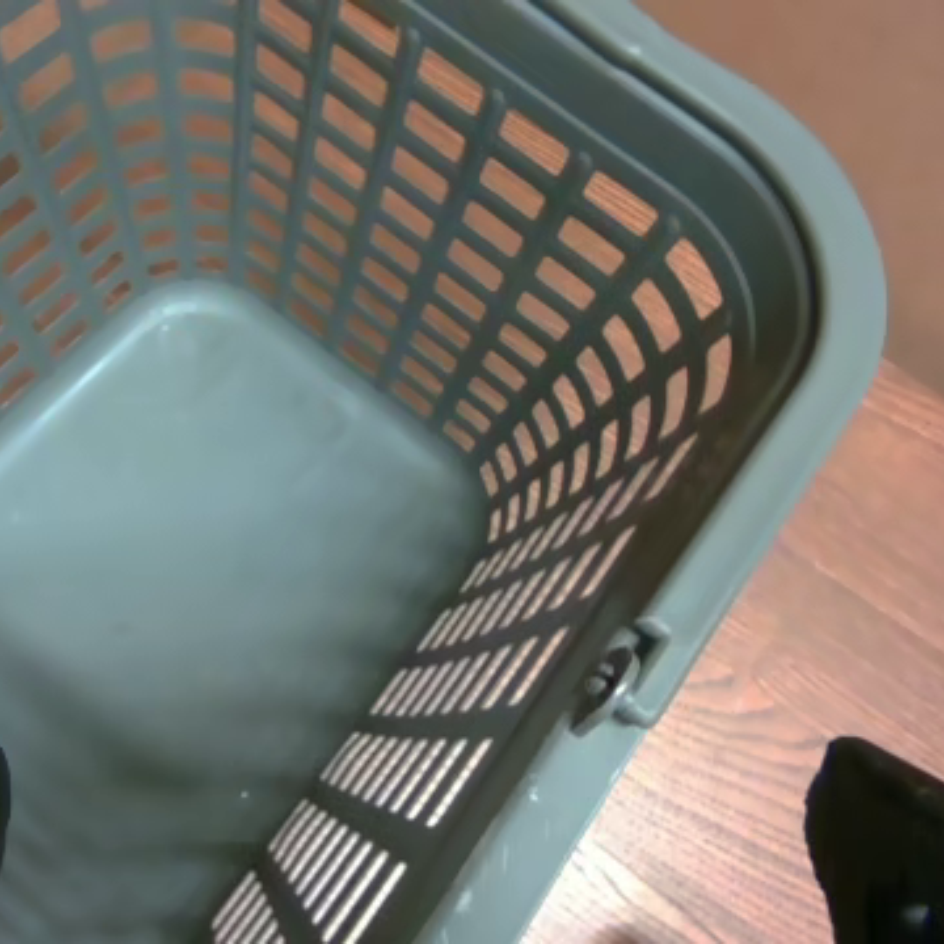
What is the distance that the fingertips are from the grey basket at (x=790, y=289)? 18.4 centimeters
